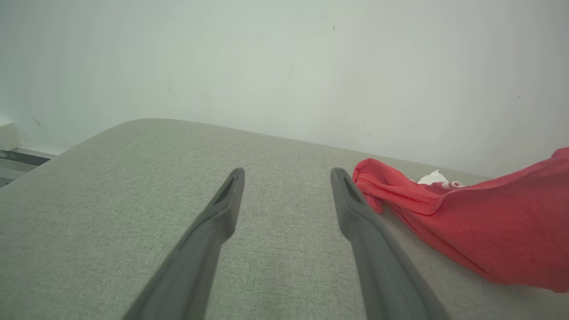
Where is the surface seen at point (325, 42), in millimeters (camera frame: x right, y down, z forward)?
(105, -276, 523)

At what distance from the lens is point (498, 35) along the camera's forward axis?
50.0 cm

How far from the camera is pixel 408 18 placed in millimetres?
496

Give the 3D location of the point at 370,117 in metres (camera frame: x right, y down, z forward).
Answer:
(0.244, -0.105, 0.601)

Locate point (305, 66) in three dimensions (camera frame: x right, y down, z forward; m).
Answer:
(0.057, -0.224, 0.549)

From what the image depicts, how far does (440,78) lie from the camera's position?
0.551 m

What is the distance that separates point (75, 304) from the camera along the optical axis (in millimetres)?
145

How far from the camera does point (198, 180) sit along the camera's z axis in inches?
10.98

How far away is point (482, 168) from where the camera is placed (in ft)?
2.174

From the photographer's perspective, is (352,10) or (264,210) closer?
(264,210)

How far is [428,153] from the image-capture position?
0.646 meters

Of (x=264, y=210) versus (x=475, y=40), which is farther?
(x=475, y=40)

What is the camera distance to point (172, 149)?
33.8cm

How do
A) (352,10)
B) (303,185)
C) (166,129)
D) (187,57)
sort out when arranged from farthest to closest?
(187,57)
(352,10)
(166,129)
(303,185)

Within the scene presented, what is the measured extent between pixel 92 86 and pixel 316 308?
75.9cm

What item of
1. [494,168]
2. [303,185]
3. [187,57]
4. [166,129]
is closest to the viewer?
[303,185]

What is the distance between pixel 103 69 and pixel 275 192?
61.6 centimetres

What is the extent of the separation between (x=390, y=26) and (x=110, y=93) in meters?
0.756

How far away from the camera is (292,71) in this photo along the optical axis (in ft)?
1.820

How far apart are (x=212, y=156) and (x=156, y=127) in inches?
6.55

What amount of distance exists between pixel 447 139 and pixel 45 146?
1.264 m

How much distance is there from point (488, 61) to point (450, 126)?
0.608ft

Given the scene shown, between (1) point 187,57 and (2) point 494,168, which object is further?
(2) point 494,168
